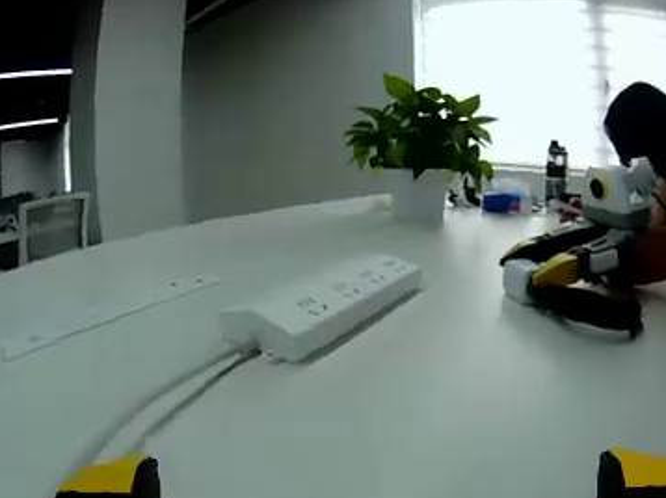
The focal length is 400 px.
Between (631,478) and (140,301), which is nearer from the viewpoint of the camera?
(631,478)

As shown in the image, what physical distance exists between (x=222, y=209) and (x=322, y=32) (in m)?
1.83

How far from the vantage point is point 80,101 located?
2.63 metres

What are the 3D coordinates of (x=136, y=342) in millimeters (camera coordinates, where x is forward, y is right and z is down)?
(314, -177, 80)

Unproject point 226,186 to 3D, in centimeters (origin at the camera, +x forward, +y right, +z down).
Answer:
(353.2, -99.4, -58.1)

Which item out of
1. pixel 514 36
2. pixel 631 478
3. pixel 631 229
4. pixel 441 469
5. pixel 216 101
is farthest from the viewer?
pixel 216 101

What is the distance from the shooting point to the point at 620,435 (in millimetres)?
157

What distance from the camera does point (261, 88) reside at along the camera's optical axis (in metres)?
3.11

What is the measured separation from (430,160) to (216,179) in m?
3.07

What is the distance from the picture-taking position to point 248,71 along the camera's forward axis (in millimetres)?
3174

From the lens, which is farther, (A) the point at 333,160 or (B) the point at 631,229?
(A) the point at 333,160

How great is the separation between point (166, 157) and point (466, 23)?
257.6 centimetres

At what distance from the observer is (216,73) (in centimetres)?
341.1

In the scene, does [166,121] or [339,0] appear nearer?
[339,0]

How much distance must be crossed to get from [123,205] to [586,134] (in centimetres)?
327.1

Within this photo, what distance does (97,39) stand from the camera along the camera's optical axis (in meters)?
2.40

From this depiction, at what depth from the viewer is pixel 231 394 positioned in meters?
0.24

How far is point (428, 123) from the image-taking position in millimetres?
869

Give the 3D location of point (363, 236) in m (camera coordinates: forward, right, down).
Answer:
(0.739, 0.057, -0.023)

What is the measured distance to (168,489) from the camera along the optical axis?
0.500 feet

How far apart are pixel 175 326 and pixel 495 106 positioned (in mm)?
2326

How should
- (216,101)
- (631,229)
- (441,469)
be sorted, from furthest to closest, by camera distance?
(216,101) → (631,229) → (441,469)

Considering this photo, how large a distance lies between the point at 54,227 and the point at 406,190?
179.3cm
